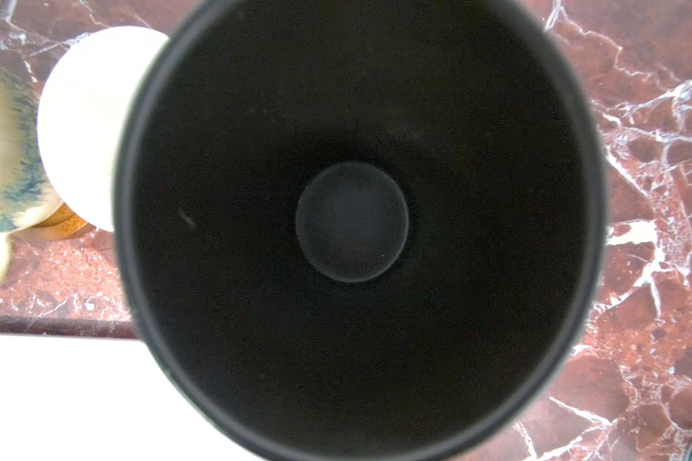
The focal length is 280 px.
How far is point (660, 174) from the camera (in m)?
0.228
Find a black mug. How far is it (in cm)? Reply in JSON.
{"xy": [367, 280], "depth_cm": 15.0}
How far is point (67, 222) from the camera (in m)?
0.210
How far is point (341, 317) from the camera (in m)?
0.114
